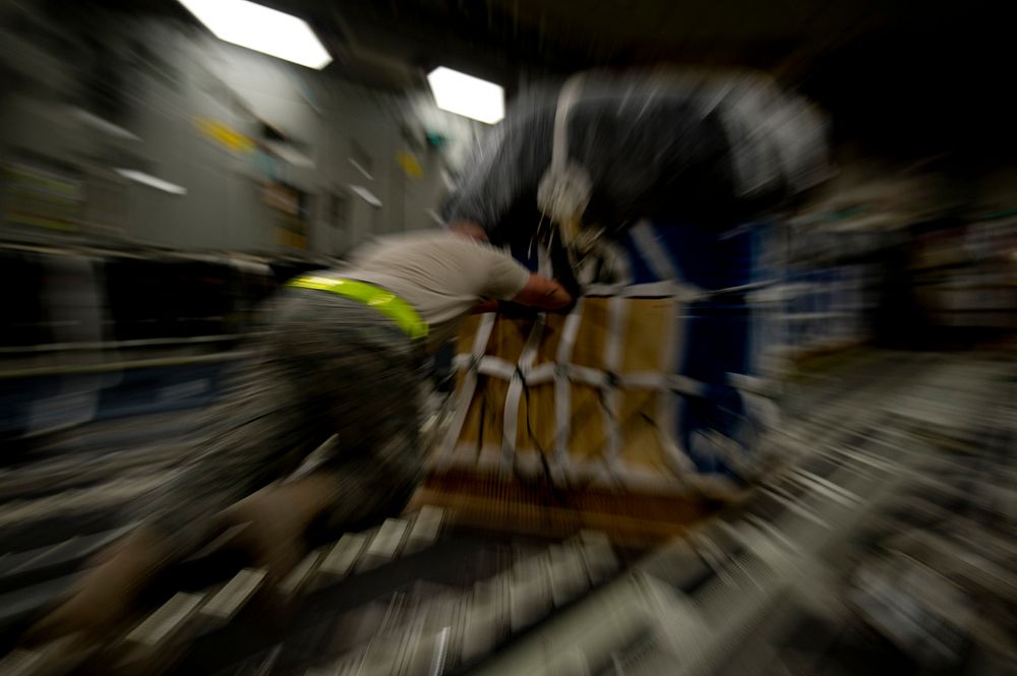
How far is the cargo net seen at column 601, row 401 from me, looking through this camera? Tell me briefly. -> Around 2.19 meters.
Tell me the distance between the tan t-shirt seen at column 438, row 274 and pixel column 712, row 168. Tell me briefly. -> approx 1.17 meters
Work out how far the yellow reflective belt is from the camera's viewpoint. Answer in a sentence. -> I'd estimate 1.43 meters.
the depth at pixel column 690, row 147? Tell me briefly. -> 2.02 meters, roughly.
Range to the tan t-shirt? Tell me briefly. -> About 1.64 meters from the camera.
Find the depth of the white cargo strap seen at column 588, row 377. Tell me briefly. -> Roughly 2.23 meters.
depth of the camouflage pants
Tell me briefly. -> 1.37 meters, roughly.
